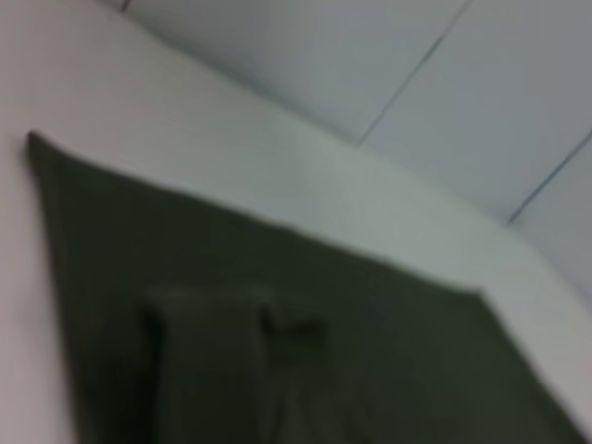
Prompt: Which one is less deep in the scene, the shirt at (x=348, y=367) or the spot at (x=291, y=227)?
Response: The shirt at (x=348, y=367) is closer.

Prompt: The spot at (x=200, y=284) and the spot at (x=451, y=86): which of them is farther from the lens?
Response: It's the spot at (x=451, y=86).

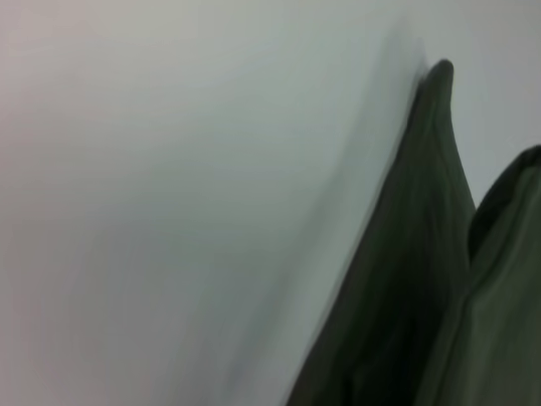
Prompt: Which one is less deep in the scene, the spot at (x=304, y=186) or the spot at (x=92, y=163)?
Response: The spot at (x=92, y=163) is closer.

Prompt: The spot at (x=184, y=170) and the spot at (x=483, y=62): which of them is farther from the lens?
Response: It's the spot at (x=483, y=62).

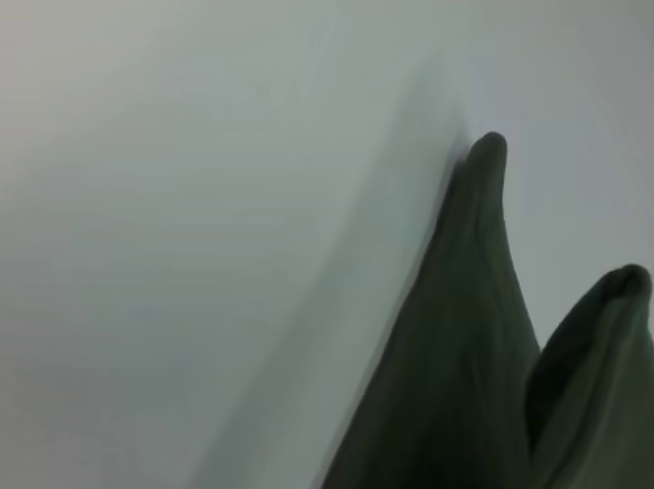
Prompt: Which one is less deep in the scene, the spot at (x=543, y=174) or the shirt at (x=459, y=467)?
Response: The shirt at (x=459, y=467) is closer.

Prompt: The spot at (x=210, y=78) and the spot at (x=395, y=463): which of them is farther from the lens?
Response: It's the spot at (x=395, y=463).

